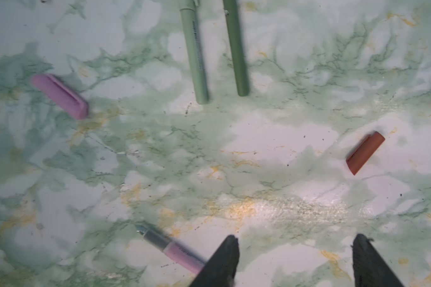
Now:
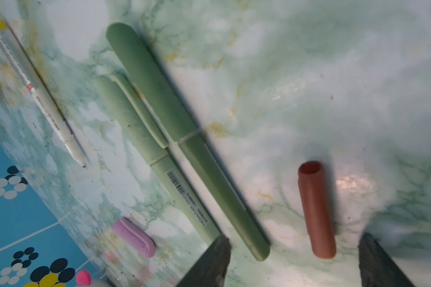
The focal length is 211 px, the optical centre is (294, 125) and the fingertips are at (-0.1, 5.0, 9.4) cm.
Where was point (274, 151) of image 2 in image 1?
[281, 26]
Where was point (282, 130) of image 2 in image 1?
[291, 15]
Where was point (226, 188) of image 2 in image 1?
[239, 44]
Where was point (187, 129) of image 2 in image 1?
out of view
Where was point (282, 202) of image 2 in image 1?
[271, 58]
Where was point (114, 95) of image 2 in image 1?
out of view
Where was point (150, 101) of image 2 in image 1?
out of view
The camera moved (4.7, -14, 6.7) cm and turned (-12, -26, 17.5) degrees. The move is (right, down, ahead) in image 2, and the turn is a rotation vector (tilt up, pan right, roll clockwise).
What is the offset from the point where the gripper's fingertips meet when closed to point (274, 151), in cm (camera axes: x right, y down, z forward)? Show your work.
Same point in image 1: (281, 26)
Lens distortion: small
Without the rotation = (281, 26) rotated by (12, 26, -17.5) degrees = (341, -47)
Shift in y = -47 - 151 = -198 px
Pixels from centre = -47 - 125 = -172 px
Depth = (focal length * move down - pixels from centre * move ahead) / shift = (211 * (-14) - (-172) * 6.7) / (-198) = (-2954 - (-1152.4)) / (-198) = -1801.6 / (-198) = 9.1 cm
Right of the camera = (x - centre x) * depth / focal length = (274 - 294) * 9.1 / 211 = -0.9 cm
Down from the camera = (y - centre y) * depth / focal length = (151 - 125) * 9.1 / 211 = 1.1 cm
From the fingertips = (right, down, depth) - fingertips = (-0.9, 1.1, 9.1) - (-0.1, 5.0, 9.4) = (-0.8, -3.9, -0.3) cm
Would closing now pinch that exact spot? no
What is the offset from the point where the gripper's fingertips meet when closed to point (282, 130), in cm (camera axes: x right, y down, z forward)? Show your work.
Same point in image 1: (291, 15)
Lens distortion: small
Without the rotation = (291, 15) rotated by (12, 26, -17.5) degrees = (348, -68)
Shift in y = -68 - 130 = -198 px
Pixels from centre = -68 - 125 = -193 px
Depth = (focal length * move down - pixels from centre * move ahead) / shift = (211 * (-14) - (-193) * 6.7) / (-198) = (-2954 - (-1293.1)) / (-198) = -1660.9 / (-198) = 8.4 cm
Right of the camera = (x - centre x) * depth / focal length = (282 - 294) * 8.4 / 211 = -0.5 cm
Down from the camera = (y - centre y) * depth / focal length = (130 - 125) * 8.4 / 211 = 0.2 cm
From the fingertips = (right, down, depth) - fingertips = (-0.5, 0.2, 8.4) - (-0.1, 5.0, 9.4) = (-0.4, -4.8, -1.0) cm
Would closing now pinch that exact spot? no
